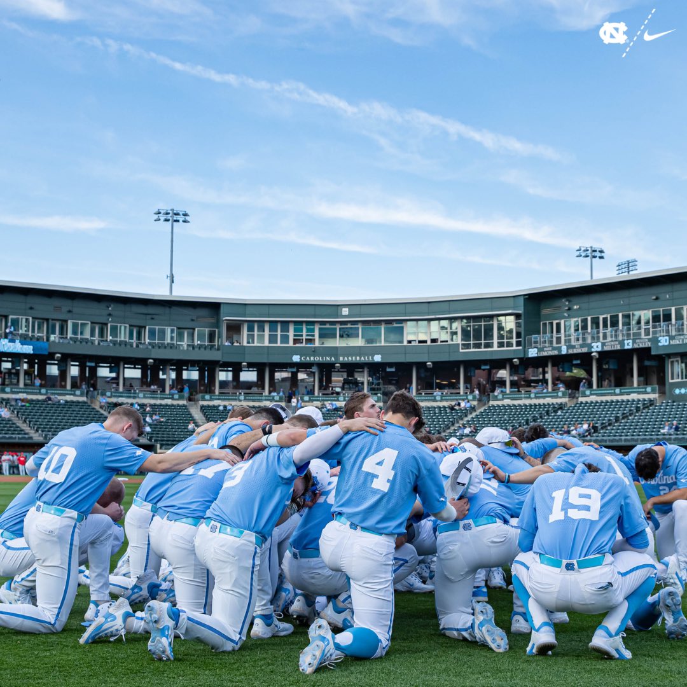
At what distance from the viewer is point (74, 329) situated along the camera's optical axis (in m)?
55.2

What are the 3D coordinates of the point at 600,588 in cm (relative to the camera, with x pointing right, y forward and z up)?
(191, 583, -182)

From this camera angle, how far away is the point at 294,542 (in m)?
7.00

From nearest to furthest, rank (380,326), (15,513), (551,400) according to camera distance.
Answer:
(15,513)
(551,400)
(380,326)

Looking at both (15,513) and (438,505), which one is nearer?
(438,505)

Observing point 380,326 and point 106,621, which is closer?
point 106,621

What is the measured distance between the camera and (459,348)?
55.2 m

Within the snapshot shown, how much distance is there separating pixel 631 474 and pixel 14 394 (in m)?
47.4

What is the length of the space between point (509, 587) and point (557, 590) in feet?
13.7

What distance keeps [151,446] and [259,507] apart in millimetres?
41458

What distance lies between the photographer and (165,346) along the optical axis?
57.0 m

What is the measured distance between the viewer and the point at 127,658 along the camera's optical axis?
5.91 m

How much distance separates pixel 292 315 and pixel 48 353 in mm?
17092

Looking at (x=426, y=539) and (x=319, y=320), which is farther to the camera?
(x=319, y=320)

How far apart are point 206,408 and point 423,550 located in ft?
154

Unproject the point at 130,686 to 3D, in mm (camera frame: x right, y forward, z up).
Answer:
(-1395, 5133, -2239)

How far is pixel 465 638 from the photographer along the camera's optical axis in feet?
22.4

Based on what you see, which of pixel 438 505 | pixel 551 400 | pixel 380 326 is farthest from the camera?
pixel 380 326

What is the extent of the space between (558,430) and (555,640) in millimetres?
38618

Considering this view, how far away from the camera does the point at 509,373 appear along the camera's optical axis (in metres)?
55.2

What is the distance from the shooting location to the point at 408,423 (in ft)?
21.2

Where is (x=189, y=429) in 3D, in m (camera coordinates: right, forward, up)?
(-9.42, 48.16, -5.28)

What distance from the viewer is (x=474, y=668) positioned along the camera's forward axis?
5.75m
